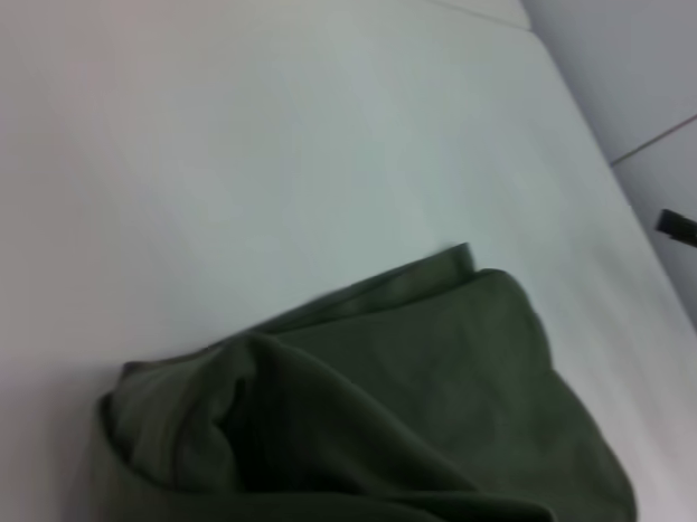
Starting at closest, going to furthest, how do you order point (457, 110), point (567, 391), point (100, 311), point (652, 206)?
point (100, 311)
point (567, 391)
point (457, 110)
point (652, 206)

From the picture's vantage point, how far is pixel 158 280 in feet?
1.053

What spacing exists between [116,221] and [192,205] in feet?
0.156

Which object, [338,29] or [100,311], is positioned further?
[338,29]

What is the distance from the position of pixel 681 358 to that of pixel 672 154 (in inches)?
10.78

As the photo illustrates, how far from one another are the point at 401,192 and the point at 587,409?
0.235 meters

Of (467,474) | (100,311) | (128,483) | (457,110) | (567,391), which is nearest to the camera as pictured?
(128,483)

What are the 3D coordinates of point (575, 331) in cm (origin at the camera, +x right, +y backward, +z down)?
(19.9, -60.3, 6.2)

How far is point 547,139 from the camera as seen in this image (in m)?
0.767

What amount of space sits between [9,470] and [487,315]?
33.0 cm

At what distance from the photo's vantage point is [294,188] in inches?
16.54

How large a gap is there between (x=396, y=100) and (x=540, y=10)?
49.0 cm

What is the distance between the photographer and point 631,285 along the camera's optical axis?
2.450 ft

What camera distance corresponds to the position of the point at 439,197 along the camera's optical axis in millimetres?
540

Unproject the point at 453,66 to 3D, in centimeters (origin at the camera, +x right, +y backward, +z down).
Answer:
(10.3, -67.3, -19.1)

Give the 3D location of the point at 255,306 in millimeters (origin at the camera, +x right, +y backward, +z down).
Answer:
(-49, -356, 24)

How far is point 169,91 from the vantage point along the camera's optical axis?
0.382 m

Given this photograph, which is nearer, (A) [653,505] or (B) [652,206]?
(A) [653,505]

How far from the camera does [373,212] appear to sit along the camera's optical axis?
467mm

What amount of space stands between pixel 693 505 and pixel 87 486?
1.804 feet

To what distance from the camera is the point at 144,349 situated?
301mm

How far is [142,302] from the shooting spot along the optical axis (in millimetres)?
310

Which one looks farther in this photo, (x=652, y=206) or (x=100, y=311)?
(x=652, y=206)
